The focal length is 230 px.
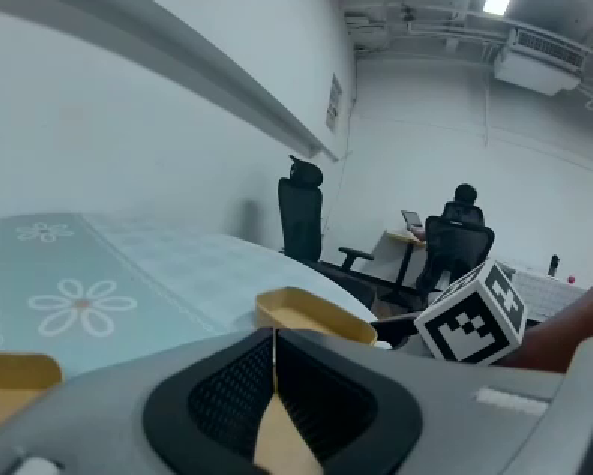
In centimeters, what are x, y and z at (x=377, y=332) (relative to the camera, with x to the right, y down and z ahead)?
(12.0, 14.1, 31.9)

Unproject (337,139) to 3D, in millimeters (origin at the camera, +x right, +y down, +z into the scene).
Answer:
(510, -1191, 2609)

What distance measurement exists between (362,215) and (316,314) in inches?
107.10

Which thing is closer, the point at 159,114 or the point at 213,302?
the point at 213,302

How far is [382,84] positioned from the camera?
267.1 centimetres

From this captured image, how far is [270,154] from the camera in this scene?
166.2 cm

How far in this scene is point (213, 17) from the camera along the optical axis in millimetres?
641

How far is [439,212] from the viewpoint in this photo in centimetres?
260.7

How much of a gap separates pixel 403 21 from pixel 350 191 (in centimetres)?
219.2

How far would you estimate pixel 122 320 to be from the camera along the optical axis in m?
0.248

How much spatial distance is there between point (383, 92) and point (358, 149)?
89.7 centimetres

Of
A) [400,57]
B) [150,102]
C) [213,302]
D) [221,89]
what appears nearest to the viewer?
[213,302]

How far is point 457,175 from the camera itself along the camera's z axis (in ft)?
8.158

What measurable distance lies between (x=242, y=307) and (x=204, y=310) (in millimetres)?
66

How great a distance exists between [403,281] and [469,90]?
8.692 feet

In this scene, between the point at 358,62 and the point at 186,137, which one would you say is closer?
the point at 186,137

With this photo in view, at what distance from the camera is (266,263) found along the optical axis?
61.8cm

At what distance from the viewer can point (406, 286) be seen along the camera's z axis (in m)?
2.784

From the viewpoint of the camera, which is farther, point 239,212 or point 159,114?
point 239,212

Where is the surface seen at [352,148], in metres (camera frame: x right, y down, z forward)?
(0.768, -1.199, 2.913)

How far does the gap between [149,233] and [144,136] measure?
44.1 cm

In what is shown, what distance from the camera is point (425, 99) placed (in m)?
2.498

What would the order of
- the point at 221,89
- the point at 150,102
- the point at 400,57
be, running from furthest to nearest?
the point at 400,57 → the point at 221,89 → the point at 150,102
